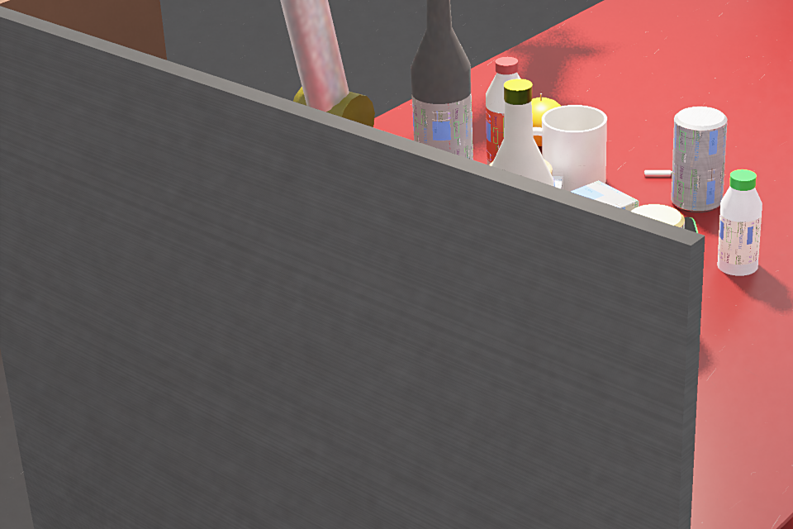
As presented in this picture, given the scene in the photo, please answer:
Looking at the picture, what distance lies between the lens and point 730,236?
2006mm

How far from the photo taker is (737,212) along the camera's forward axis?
1987 millimetres

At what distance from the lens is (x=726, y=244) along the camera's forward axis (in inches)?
79.31

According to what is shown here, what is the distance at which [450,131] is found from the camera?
215.5 cm

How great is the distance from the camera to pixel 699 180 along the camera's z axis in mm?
2143

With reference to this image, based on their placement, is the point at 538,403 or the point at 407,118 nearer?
the point at 538,403

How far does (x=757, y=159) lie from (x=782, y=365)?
0.516 meters

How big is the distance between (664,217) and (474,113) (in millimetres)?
618

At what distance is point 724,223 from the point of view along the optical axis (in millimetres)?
2005

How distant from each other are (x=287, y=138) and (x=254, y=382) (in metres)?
0.306

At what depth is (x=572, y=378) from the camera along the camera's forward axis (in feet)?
4.671

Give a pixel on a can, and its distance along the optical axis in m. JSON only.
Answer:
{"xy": [699, 159], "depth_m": 2.129}

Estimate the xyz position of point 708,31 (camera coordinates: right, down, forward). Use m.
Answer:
(0.497, -0.370, 2.702)

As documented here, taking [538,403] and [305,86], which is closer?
[538,403]

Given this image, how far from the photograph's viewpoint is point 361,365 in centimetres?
160.7

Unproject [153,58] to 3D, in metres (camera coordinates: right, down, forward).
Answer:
(-0.237, -0.201, 1.656)

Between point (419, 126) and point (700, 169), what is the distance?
0.359 metres

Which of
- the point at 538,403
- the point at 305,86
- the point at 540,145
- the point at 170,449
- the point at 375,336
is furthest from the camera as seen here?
the point at 540,145
